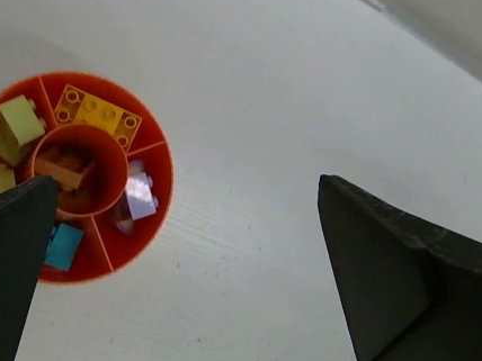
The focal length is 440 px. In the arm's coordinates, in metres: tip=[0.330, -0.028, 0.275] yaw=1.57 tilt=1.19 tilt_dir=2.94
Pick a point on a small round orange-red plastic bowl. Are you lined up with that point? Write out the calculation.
Small round orange-red plastic bowl: pixel (106, 249)
Going straight down, the gripper lands at: (77, 219)
Gap right in the picture ≈ 0.023 m
Gap up in the picture ≈ -0.020 m
Picture right, in the arm's axes = (cos(yaw), sin(yaw)) = (cos(1.57), sin(1.57)) = (0.001, 1.000)
Picture up, in the arm's axes = (-sin(yaw), cos(yaw)) = (-1.000, 0.001)
Move = gap right × picture right + gap up × picture up = 0.023 × (0.001, 1.000) + (-0.020) × (-1.000, 0.001) = (0.020, 0.023) m
Goal = tip + move = (0.330, -0.028) + (0.020, 0.023) = (0.350, -0.005) m
Length of the move = √(0.020² + 0.023²) = 0.030 m
Lined up (within 0.02 m)? 0.030 ≥ 0.02, so no
